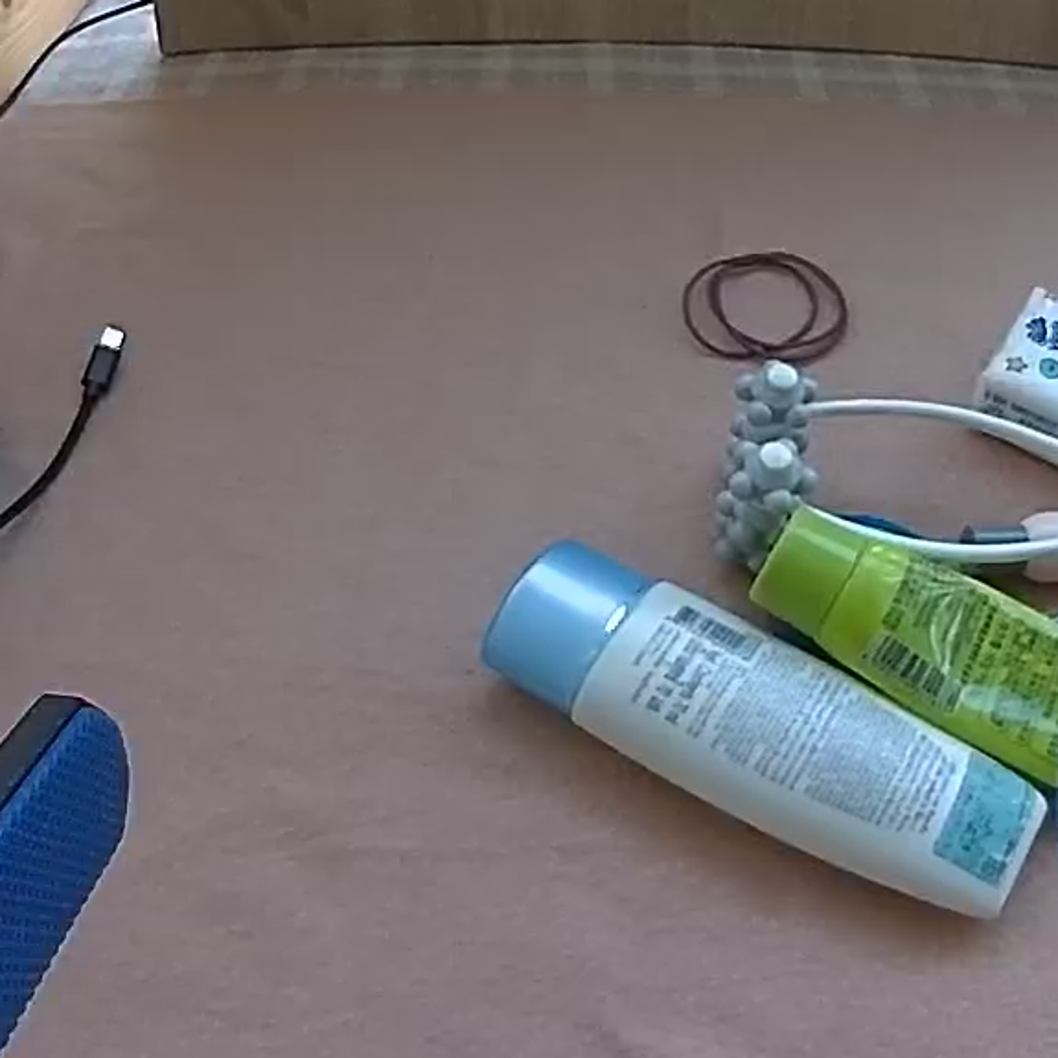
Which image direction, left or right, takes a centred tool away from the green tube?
left

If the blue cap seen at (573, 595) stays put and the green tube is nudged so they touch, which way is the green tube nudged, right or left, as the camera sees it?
left

